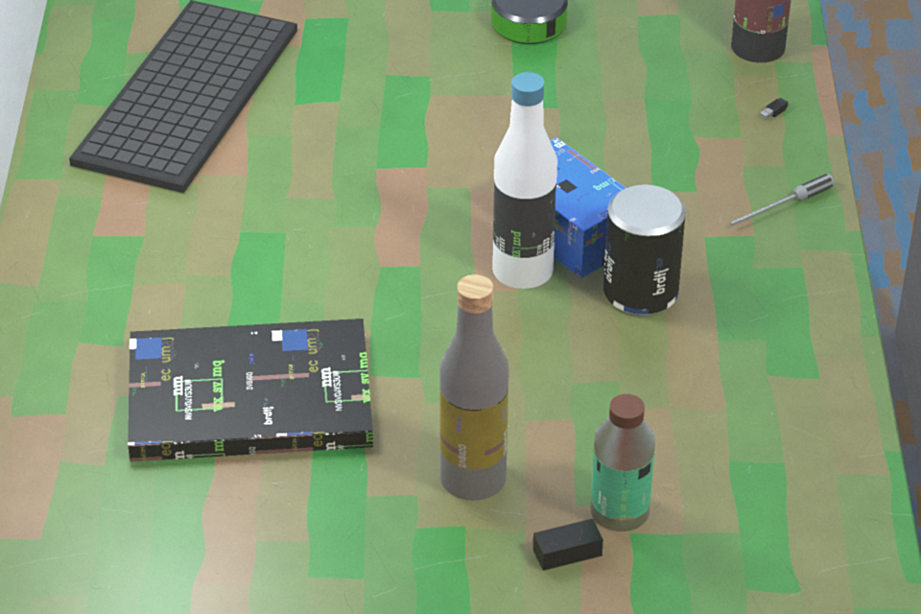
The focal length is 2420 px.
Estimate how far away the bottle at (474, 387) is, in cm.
210.0
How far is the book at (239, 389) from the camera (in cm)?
223.8
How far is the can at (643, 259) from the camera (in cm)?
234.6
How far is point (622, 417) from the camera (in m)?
2.065
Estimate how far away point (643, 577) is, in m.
2.104
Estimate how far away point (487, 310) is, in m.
2.043
